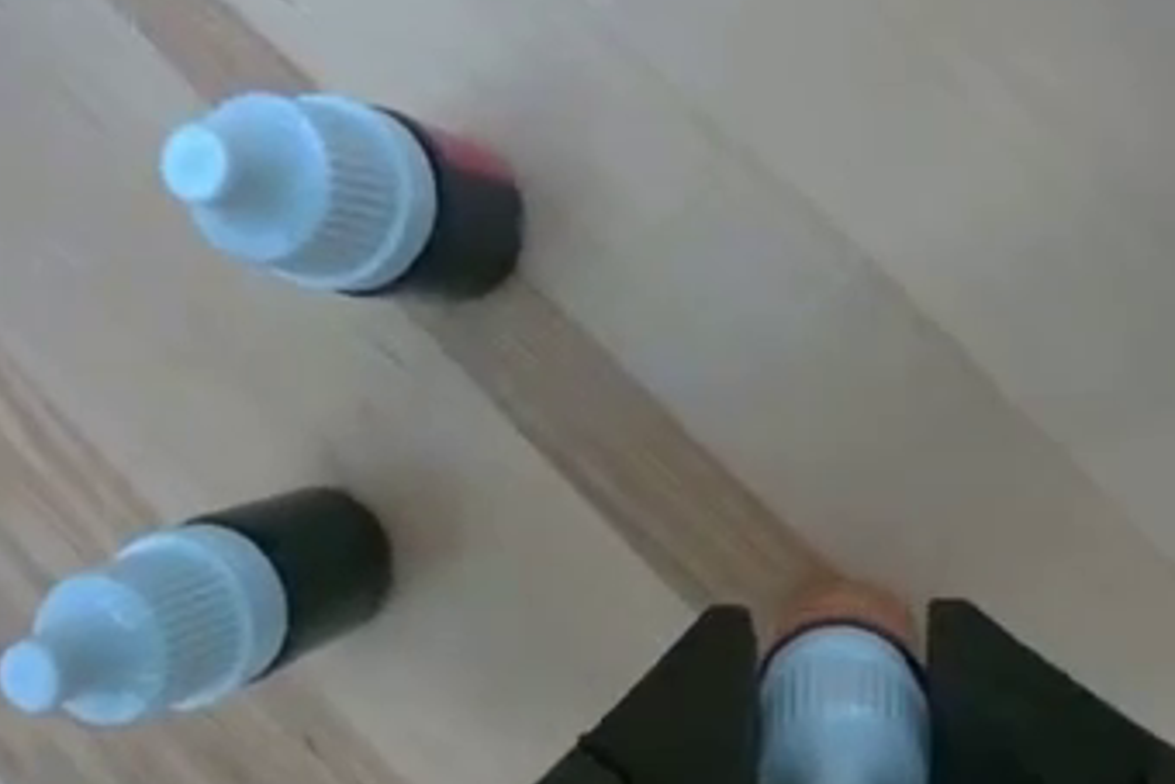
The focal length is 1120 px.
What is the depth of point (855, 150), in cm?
12.6
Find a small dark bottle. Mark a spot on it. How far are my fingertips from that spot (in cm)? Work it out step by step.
Where the fingertips would meet: at (852, 663), depth ≈ 11.0 cm
Small dark bottle: at (229, 592), depth ≈ 11.1 cm
Ahead = object depth - fingertip depth = 11.1 - 11.0 = 0.1 cm
Right of the fingertips ≈ -6.2 cm
Down from the fingertips ≈ -0.7 cm
Straight-line distance = √(ahead² + right² + down²) = √(0.1² + (-6.2)² + (-0.7)²) = 6.2 cm
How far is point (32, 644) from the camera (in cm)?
9.7
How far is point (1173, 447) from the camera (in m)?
0.123
